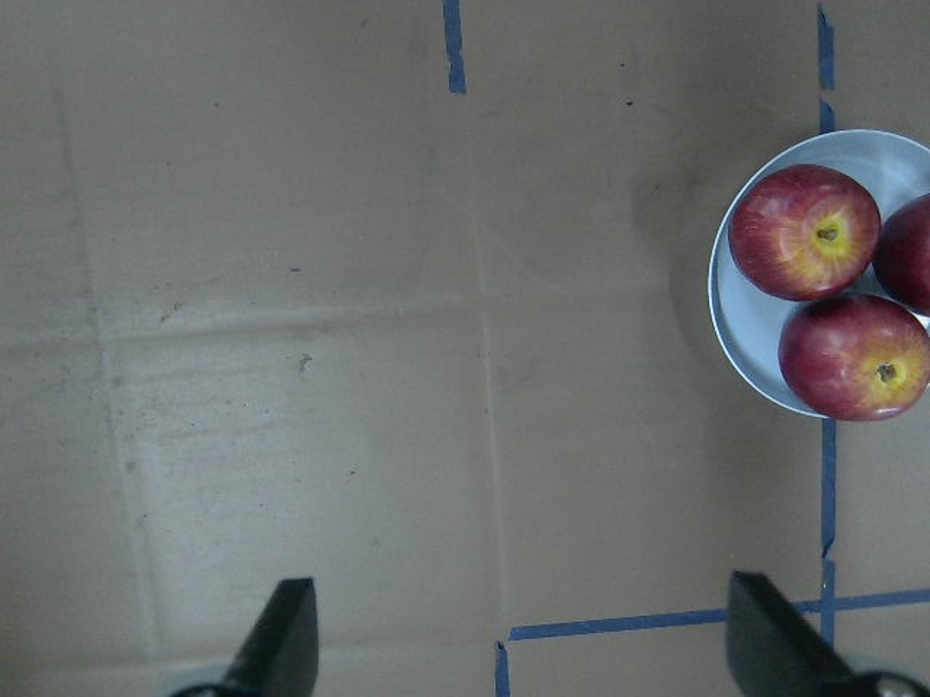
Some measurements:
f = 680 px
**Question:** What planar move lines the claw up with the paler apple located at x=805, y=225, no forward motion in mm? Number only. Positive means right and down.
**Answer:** (+171, -104)

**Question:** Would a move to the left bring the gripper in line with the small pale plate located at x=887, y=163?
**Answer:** no

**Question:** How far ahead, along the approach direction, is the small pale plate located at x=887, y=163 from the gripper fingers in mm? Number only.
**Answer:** 285

